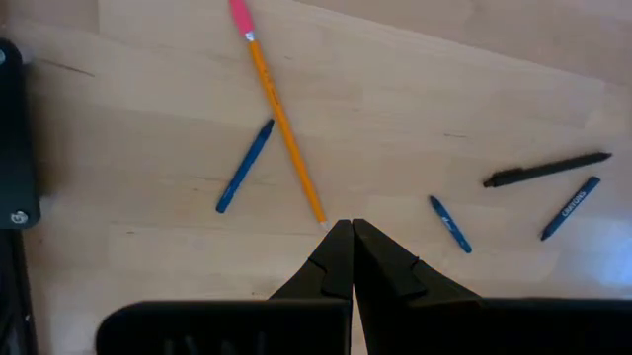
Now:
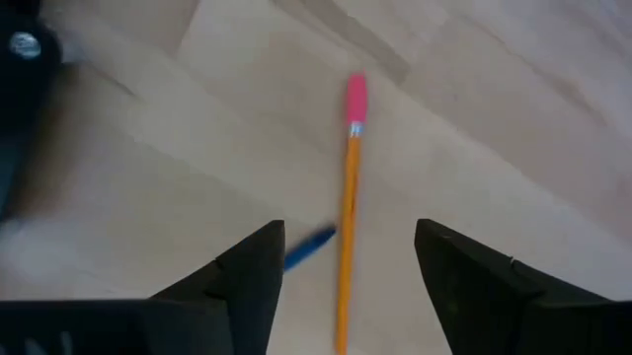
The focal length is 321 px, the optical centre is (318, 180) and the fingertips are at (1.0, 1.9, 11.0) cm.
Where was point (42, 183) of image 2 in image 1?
[52, 164]
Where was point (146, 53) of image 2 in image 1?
[81, 36]
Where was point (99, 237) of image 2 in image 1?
[109, 190]
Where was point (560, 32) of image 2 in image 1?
out of view
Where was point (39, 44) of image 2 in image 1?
[3, 52]
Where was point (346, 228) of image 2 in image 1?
[279, 116]
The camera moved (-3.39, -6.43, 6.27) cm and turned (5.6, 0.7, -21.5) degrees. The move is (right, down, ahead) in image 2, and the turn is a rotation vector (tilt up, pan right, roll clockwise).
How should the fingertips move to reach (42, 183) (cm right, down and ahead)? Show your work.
In image 1: (52, 164)
Lens distortion: small
Without the rotation = (52, 164) rotated by (-5.6, -0.7, 21.5) degrees = (68, 98)
Disparity in y = 98 - 183 = -85 px
Pixels from centre = 98 - 180 = -82 px
Depth = (focal length × move down - pixels from centre × move ahead) / disparity = (321 × (-6.43) - (-82) × 6.27) / (-85) = (-2064.03 - (-514.14)) / (-85) = -1549.89 / (-85) = 18.2 cm
Right of the camera ≈ -15.9 cm
Down from the camera ≈ 0.2 cm
From the fingertips = (right, down, depth) - fingertips = (-15.9, 0.2, 18.2) - (1.0, 1.9, 11.0) = (-16.9, -1.7, 7.2) cm
Between the fingers? no
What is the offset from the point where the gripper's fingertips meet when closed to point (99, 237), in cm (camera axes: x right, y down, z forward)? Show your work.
In image 1: (109, 190)
Lens distortion: small
Without the rotation = (109, 190) rotated by (-5.6, -0.7, 21.5) degrees = (109, 142)
Disparity in y = 142 - 237 = -95 px
Pixels from centre = 142 - 180 = -38 px
Depth = (focal length × move down - pixels from centre × move ahead) / disparity = (321 × (-6.43) - (-38) × 6.27) / (-95) = (-2064.03 - (-238.26)) / (-95) = -1825.77 / (-95) = 19.2 cm
Right of the camera ≈ -13.3 cm
Down from the camera ≈ 3.4 cm
From the fingertips = (right, down, depth) - fingertips = (-13.3, 3.4, 19.2) - (1.0, 1.9, 11.0) = (-14.3, 1.5, 8.2) cm
Between the fingers? no
